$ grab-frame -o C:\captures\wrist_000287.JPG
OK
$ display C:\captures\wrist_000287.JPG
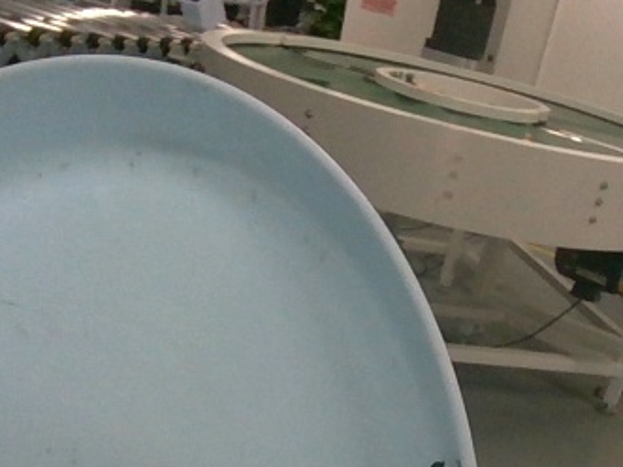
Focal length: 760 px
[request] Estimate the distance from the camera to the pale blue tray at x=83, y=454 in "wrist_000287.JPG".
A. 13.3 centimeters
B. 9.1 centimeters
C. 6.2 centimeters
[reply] A
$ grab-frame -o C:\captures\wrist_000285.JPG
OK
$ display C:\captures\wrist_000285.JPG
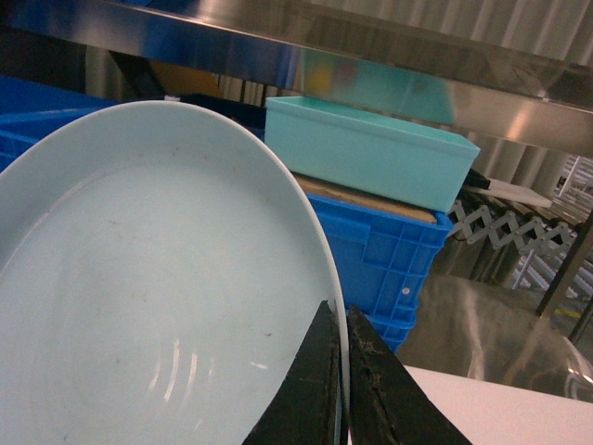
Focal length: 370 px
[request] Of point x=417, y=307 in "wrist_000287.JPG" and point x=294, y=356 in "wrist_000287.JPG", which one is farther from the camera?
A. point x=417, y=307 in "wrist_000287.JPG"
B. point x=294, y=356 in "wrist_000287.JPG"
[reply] B
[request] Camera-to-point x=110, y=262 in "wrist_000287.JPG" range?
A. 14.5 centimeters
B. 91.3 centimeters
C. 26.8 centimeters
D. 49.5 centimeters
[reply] A
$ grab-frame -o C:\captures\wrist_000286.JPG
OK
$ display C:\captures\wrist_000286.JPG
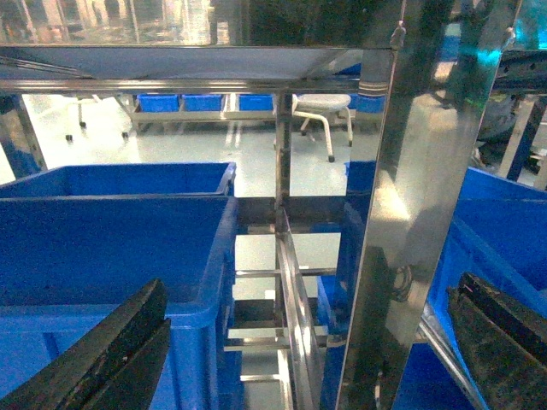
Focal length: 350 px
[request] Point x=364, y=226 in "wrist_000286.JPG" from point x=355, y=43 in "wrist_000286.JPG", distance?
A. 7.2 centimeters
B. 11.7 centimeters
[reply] A
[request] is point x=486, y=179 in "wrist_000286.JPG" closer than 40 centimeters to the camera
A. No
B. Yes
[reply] A
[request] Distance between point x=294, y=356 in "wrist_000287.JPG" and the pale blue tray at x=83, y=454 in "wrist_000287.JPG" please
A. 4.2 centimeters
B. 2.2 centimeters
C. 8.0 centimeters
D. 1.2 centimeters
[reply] A
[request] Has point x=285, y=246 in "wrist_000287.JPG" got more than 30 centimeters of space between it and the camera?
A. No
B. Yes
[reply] A
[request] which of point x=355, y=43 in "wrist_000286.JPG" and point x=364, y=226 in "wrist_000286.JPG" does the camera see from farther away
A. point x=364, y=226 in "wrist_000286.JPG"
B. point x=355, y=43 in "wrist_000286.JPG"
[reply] A
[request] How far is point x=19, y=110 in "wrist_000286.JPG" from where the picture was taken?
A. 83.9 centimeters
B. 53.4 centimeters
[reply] A
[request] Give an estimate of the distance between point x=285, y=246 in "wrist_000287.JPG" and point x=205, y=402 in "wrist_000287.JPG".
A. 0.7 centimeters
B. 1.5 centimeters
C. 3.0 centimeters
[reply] C
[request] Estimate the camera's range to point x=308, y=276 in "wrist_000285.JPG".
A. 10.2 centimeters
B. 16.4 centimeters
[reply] A
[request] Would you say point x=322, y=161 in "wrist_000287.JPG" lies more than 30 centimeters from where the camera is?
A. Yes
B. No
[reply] B
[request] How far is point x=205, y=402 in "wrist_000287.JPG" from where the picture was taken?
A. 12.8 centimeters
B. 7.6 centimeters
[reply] A
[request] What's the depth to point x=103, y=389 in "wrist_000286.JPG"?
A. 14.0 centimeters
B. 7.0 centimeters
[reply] B
